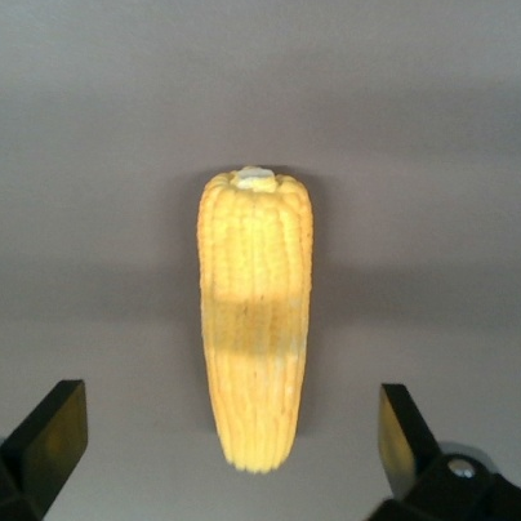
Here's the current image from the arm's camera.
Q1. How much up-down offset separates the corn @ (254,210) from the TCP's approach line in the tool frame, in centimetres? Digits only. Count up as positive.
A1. 5.6

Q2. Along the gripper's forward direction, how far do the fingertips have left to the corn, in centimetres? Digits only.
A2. 4.1

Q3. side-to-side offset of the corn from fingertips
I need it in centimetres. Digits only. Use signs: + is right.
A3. 0.5

